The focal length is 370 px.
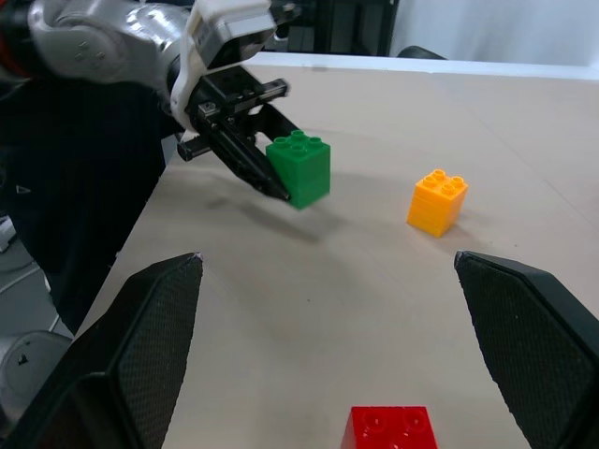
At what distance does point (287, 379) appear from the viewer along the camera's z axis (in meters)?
0.191

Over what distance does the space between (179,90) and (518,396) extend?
0.263m

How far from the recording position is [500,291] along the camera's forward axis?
0.265ft

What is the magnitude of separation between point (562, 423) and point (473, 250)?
0.236 meters

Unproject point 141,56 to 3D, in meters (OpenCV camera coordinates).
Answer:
(-0.118, -0.128, 0.277)

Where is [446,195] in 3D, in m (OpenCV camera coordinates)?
(0.111, -0.022, 0.274)

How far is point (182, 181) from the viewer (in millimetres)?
335

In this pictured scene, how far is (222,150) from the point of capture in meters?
0.275

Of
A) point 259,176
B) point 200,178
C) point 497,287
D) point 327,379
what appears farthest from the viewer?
point 200,178

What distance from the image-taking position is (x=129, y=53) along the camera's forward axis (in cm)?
27.7

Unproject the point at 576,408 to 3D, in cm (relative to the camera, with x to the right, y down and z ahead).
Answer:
(4.5, 3.0, 6.0)

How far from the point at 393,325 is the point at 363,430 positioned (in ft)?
0.291

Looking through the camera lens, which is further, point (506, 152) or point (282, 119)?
point (506, 152)

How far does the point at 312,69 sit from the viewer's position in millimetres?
663

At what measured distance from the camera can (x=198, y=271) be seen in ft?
0.325

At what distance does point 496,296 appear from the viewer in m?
0.082

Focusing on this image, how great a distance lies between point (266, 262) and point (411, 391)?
122 millimetres

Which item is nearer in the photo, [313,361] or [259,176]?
[313,361]

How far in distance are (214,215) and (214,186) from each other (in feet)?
0.147

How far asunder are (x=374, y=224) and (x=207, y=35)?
0.181 metres

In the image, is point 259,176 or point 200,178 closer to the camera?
point 259,176

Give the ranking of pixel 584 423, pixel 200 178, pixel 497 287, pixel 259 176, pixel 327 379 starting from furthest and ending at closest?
pixel 200 178, pixel 259 176, pixel 327 379, pixel 497 287, pixel 584 423

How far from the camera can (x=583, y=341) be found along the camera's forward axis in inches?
2.37
